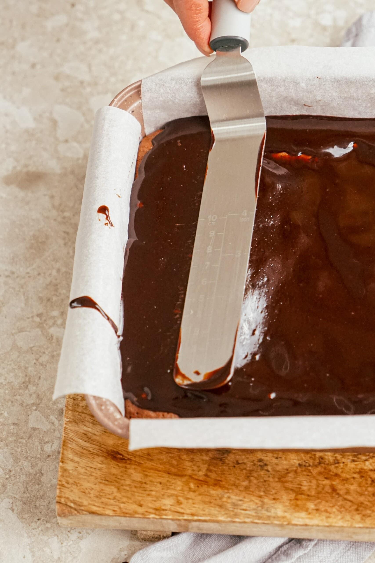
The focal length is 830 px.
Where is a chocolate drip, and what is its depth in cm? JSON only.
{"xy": [92, 306], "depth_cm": 51.0}
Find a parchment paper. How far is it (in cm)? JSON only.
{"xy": [100, 262], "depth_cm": 52.5}
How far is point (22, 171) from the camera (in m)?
0.70
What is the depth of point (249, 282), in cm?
52.9
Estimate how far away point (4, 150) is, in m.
0.71
